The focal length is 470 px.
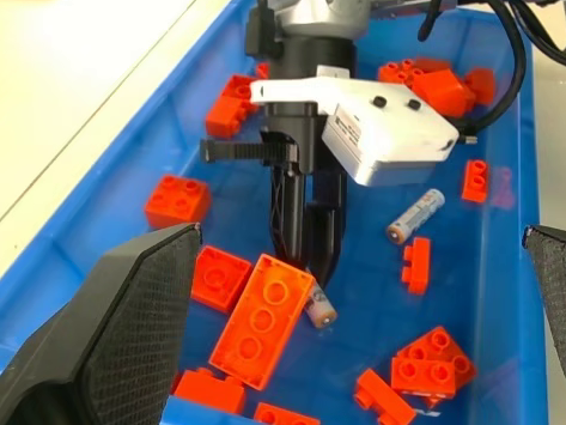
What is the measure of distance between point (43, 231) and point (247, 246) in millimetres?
109

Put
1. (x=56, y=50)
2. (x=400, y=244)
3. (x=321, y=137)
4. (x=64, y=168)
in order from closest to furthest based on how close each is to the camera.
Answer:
(x=321, y=137)
(x=400, y=244)
(x=64, y=168)
(x=56, y=50)

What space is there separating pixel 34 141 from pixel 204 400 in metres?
0.247

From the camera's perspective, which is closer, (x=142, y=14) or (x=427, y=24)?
(x=427, y=24)

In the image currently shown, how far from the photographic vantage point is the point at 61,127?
37.0 cm

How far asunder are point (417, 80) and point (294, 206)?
16.9cm

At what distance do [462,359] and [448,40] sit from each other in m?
0.263

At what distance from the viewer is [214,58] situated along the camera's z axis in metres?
0.344

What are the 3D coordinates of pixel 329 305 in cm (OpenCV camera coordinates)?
(2.5, 5.0, 25.2)

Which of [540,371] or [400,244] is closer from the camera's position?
[540,371]

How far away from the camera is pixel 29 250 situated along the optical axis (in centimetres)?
22.5

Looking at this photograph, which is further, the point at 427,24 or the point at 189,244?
the point at 427,24

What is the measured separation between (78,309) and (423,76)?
334mm

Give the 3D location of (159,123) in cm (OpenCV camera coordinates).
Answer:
(-7.6, -5.5, 29.6)

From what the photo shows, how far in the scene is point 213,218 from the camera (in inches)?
11.90

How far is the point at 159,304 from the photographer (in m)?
0.081

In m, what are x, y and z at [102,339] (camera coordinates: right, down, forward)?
(-0.024, 0.017, 0.064)

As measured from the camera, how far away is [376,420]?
22.5 cm

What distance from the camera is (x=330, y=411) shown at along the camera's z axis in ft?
0.754

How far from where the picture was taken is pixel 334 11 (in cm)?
21.9

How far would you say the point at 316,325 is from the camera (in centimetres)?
25.1

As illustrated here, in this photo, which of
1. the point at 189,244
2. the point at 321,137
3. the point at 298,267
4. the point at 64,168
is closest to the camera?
the point at 189,244

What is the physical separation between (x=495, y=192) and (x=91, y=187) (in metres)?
0.230
